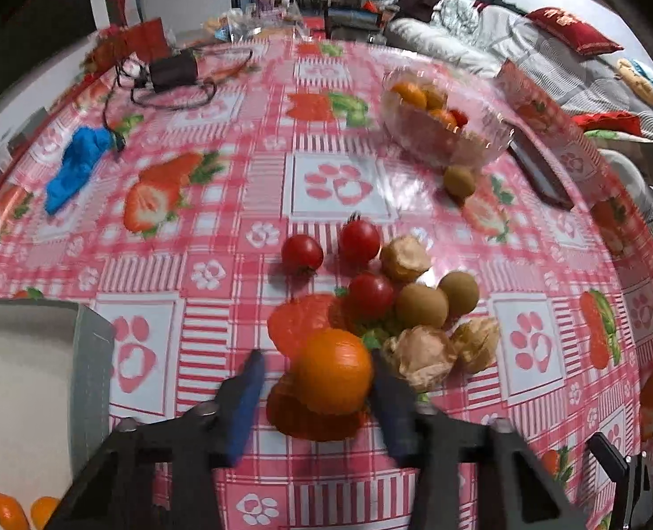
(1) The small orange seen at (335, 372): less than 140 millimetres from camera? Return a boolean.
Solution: true
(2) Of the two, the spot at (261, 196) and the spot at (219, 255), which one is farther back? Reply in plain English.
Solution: The spot at (261, 196) is deeper.
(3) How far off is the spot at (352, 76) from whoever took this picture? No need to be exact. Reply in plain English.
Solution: Around 301 millimetres.
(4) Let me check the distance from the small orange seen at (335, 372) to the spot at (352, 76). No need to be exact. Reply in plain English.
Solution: roughly 361 millimetres
